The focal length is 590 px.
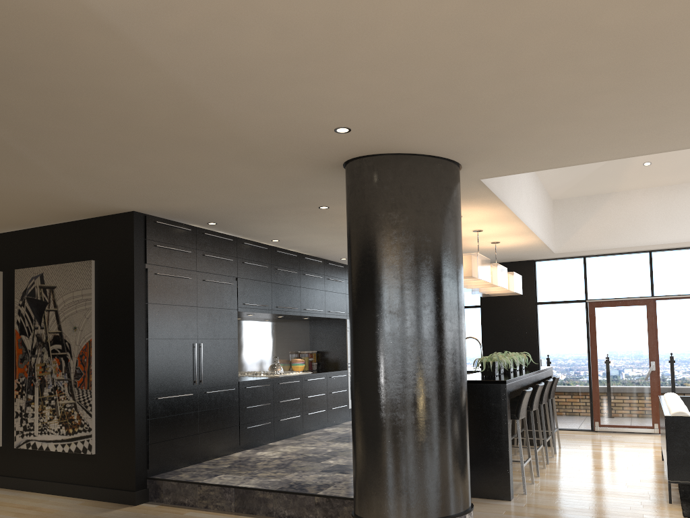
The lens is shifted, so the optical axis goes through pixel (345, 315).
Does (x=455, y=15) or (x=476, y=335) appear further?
(x=476, y=335)

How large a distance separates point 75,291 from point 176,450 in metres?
1.86

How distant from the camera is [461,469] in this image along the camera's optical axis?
13.8 ft

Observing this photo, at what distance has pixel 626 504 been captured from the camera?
5.10 meters

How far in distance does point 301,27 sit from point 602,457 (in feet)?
21.0

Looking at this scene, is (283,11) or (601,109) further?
(601,109)

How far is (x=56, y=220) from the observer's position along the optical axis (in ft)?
19.5

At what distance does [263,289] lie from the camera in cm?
744

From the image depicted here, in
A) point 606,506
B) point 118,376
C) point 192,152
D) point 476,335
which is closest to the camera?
point 192,152

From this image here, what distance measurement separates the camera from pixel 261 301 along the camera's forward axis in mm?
7386

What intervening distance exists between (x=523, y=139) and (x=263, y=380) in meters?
4.52

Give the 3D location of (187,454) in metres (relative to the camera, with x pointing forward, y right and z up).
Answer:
(6.09, -1.61, -1.42)

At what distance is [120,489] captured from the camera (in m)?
5.56

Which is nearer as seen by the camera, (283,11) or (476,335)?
(283,11)

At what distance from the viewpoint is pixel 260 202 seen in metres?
5.42

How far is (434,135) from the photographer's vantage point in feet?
12.5

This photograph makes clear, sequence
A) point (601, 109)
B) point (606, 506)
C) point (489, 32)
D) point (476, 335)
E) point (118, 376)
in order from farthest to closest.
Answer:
point (476, 335), point (118, 376), point (606, 506), point (601, 109), point (489, 32)

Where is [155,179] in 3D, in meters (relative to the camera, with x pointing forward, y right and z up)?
(4.62, -1.47, 1.06)

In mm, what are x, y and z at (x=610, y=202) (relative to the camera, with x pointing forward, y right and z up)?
(8695, 3876, 1665)

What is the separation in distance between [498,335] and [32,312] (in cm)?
687

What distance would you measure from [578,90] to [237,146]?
209 cm

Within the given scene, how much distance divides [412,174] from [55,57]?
2.30 meters

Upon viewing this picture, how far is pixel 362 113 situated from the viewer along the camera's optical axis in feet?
11.2
